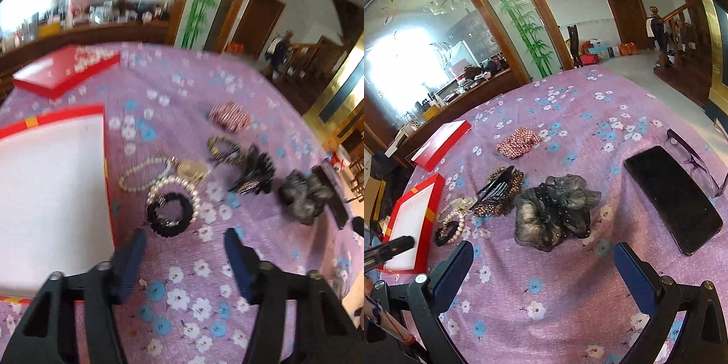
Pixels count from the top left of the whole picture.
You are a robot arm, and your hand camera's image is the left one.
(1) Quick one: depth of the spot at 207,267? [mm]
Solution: ~181 millimetres.
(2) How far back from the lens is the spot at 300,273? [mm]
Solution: ~195 millimetres.
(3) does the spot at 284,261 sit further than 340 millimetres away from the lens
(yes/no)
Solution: No.
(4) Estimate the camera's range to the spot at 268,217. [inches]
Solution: ~9.2 inches.
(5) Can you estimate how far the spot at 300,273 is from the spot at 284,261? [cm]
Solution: ~4.3 centimetres.
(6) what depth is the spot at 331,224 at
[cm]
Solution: ~26.0 centimetres.
